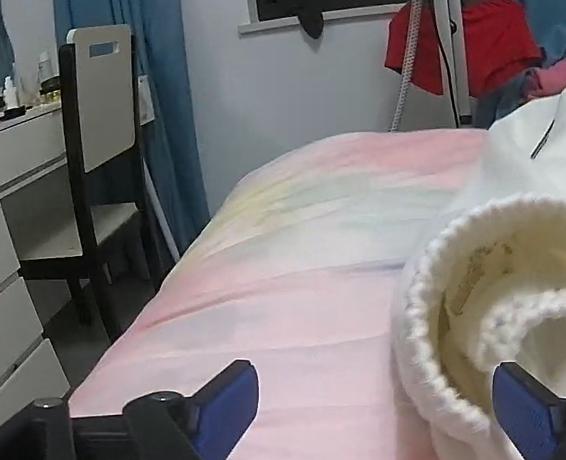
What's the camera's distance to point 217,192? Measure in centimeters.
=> 222.9
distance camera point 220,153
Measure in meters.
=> 2.165
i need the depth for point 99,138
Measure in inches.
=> 55.5
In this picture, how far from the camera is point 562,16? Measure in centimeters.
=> 151.9
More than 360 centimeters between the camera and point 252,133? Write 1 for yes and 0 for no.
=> 0
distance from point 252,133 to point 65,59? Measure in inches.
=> 38.6
